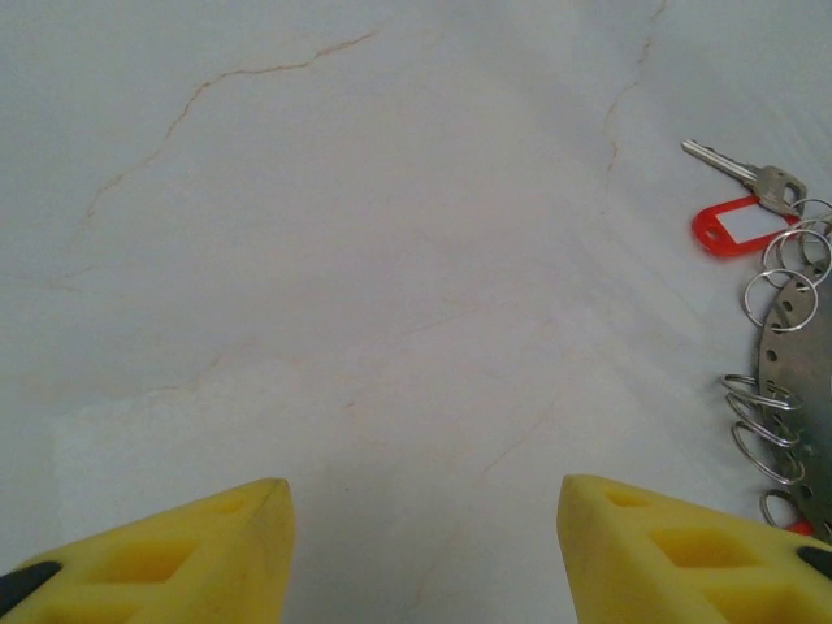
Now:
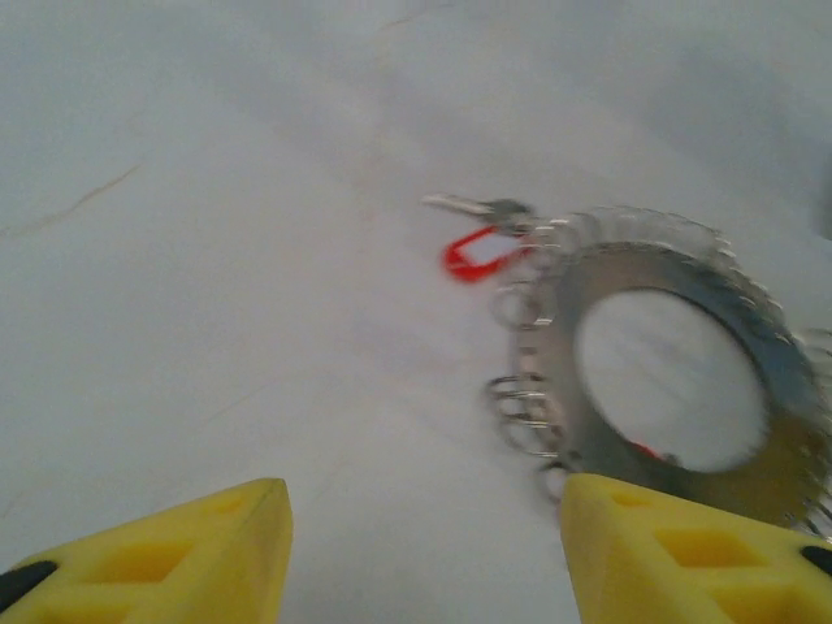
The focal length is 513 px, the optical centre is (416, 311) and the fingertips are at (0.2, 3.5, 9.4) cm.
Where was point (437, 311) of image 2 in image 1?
[676, 280]
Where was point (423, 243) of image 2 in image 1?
[671, 199]
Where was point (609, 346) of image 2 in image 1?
out of view
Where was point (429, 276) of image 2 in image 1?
[674, 239]
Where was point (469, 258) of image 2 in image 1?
[722, 230]
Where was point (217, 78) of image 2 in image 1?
out of view
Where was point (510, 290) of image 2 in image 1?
[763, 278]
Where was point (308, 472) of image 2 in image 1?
[503, 419]
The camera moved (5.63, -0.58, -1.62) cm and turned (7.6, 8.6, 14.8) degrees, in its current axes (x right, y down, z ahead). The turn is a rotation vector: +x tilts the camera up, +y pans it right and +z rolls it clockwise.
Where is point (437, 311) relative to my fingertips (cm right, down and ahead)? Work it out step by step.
In image 1: (676, 280)
Lens distortion: small
With the camera's turn undone = (676, 280) rotated by (-7.6, -8.6, -14.8) degrees = (578, 296)
Parallax in x = 578 - 437 = 141 px
Pixels from centre = 578 - 416 = 162 px
Depth = (focal length × move right - pixels from centre × move ahead) / parallax = (513 × 5.63 - 162 × (-1.62)) / 141 = (2888.19 - (-262.44)) / 141 = 3150.63 / 141 = 22.3 cm
Right of the camera = (x - centre x) × depth / focal length = (437 - 416) × 22.3 / 513 = 0.9 cm
Down from the camera = (y - centre y) × depth / focal length = (311 - 311) × 22.3 / 513 = 0.0 cm
From the fingertips = (right, down, depth) - fingertips = (0.9, 0.0, 22.3) - (0.2, 3.5, 9.4) = (0.7, -3.5, 12.9) cm
If I closed now, would that point be between the fingertips? no
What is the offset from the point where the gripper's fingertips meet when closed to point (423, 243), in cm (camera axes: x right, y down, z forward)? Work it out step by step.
In image 1: (671, 199)
Lens distortion: small
With the camera's turn undone = (671, 199) rotated by (-7.6, -8.6, -14.8) degrees = (552, 226)
Parallax in x = 552 - 423 = 129 px
Pixels from centre = 552 - 416 = 136 px
Depth = (focal length × move right - pixels from centre × move ahead) / parallax = (513 × 5.63 - 136 × (-1.62)) / 129 = (2888.19 - (-220.32)) / 129 = 3108.51 / 129 = 24.1 cm
Right of the camera = (x - centre x) × depth / focal length = (423 - 416) × 24.1 / 513 = 0.3 cm
Down from the camera = (y - centre y) × depth / focal length = (243 - 311) × 24.1 / 513 = -3.2 cm
From the fingertips = (right, down, depth) - fingertips = (0.3, -3.2, 24.1) - (0.2, 3.5, 9.4) = (0.1, -6.7, 14.7) cm
If I closed now, would that point be between the fingertips? no
